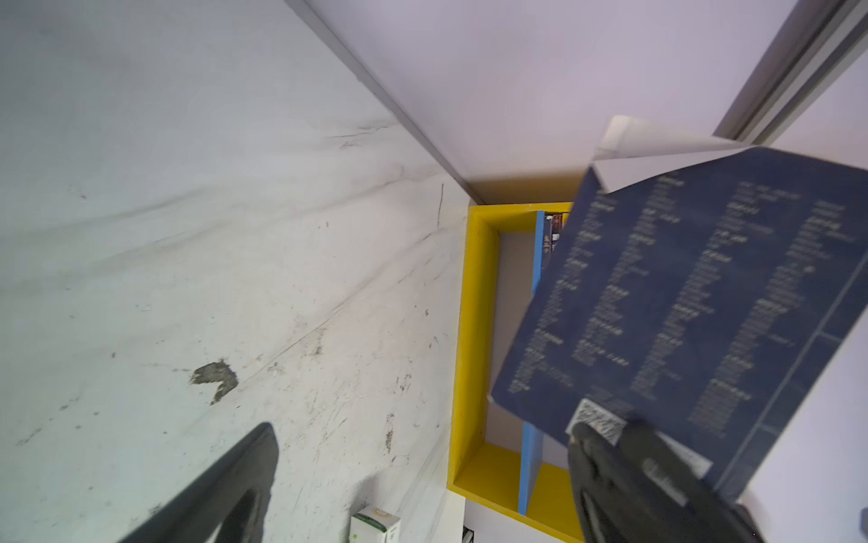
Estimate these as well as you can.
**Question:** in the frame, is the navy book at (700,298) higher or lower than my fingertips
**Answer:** Higher

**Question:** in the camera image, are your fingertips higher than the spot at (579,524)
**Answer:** Yes

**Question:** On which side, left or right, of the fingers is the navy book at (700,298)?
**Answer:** Right

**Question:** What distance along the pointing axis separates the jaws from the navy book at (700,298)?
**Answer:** 3.1 in

